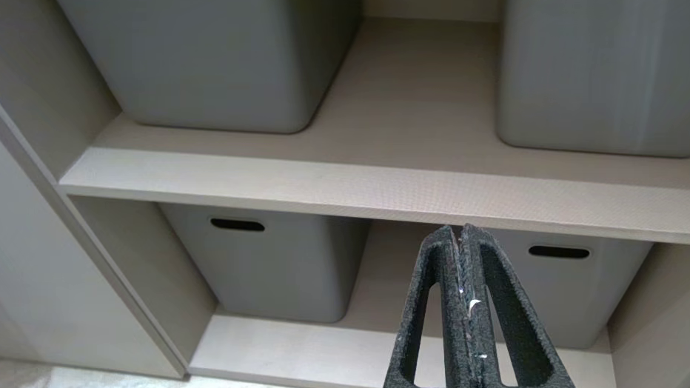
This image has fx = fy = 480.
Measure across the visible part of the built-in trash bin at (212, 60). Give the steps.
True span ≈ 28.0 cm
Edge pixels: (94, 60), (341, 60)
Span in the image = 341 − 94 = 247 px
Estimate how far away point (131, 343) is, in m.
0.75
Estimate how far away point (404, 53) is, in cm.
69.4
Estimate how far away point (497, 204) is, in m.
0.49
